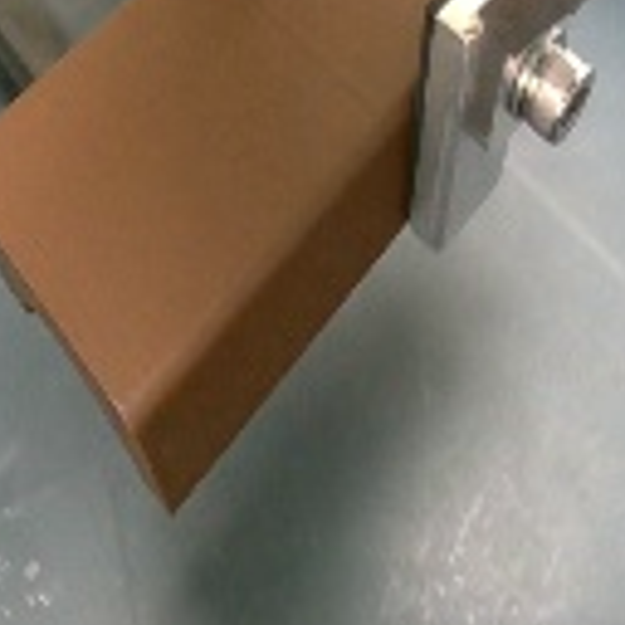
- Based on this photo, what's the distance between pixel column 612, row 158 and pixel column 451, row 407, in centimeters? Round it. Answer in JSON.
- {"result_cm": 10}
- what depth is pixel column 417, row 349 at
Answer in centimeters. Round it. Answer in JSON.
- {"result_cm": 25}
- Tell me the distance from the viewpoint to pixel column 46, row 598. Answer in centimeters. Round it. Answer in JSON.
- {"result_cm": 22}
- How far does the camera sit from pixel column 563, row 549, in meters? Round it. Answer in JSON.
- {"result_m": 0.23}
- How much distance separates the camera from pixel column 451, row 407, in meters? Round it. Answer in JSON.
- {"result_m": 0.24}
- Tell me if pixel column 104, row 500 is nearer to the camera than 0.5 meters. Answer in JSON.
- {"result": true}
